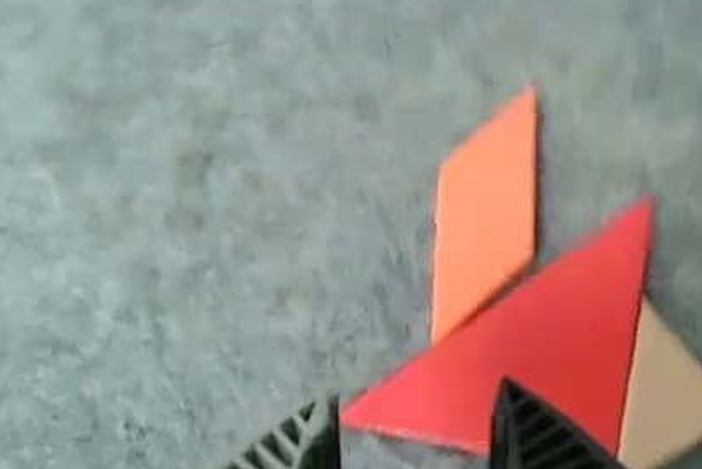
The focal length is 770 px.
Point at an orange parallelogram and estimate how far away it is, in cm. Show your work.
Pixel: (486, 215)
Opposite edges: (435, 213), (538, 216)
Size in the image = sqrt((538 - 435)**2 + (216 - 213)**2) = 103 px
True size ~ 2.5 cm
Depth = focal length * true size / size in the image = 770 * 2.5 / 103 = 18.7 cm
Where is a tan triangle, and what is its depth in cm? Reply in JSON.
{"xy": [671, 401], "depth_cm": 17.1}
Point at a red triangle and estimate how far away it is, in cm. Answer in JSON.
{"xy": [551, 339], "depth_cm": 17.9}
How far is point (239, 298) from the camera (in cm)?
19.9
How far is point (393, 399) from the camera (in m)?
0.186
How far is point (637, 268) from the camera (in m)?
0.178
